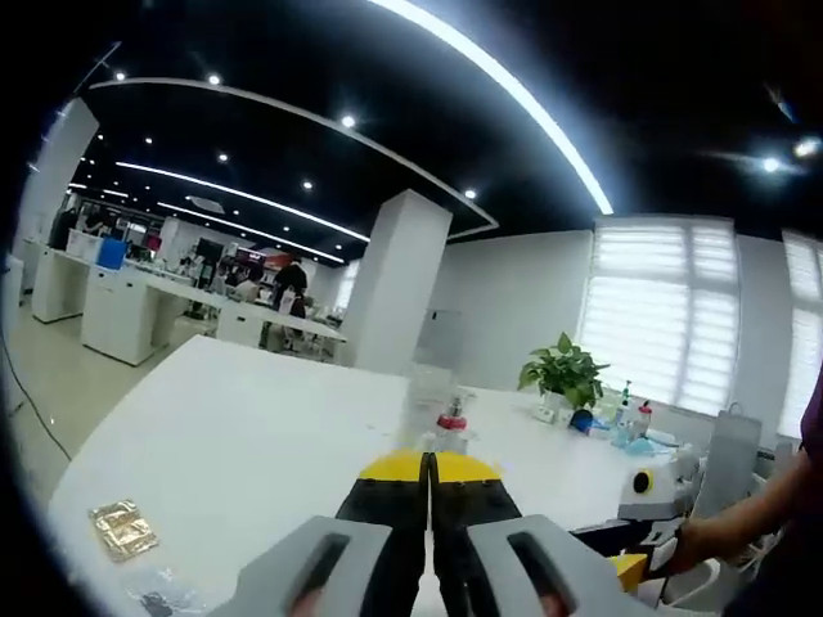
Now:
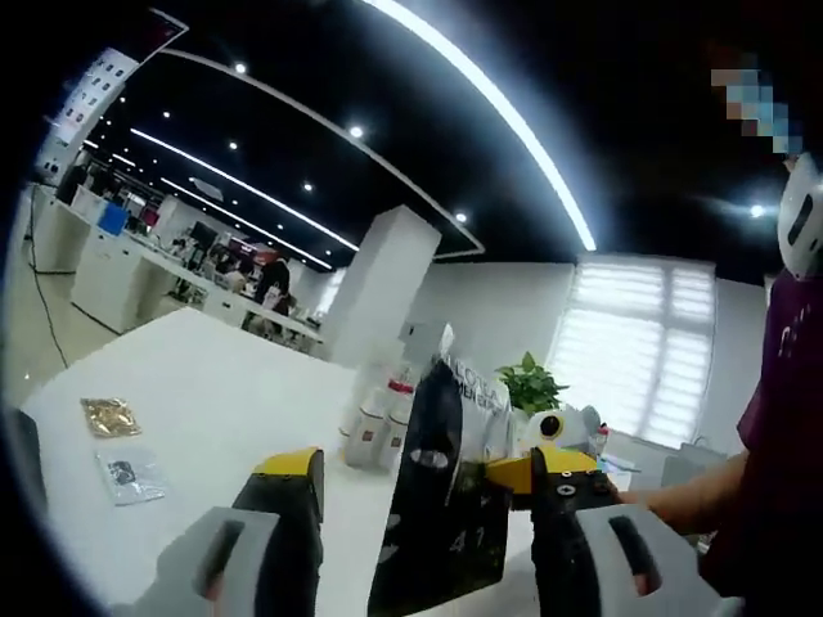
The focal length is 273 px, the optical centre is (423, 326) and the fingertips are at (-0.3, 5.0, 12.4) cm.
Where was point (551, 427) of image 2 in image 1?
[643, 483]
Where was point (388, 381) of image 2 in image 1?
[438, 418]
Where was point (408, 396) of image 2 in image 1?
[461, 433]
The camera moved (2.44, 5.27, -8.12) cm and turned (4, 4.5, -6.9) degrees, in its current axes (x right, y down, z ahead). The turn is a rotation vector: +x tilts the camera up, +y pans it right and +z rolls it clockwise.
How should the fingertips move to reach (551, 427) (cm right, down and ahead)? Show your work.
In image 1: (643, 483)
Lens distortion: too large to triangulate
Depth by eye ≈ 24.3 cm
Right of the camera ≈ 13.0 cm
Down from the camera ≈ 10.4 cm
From the fingertips = (right, down, depth) − fingertips = (13.0, 10.4, 24.3) − (-0.3, 5.0, 12.4) = (13.3, 5.4, 11.9) cm
Is that point where the fingertips would close? no
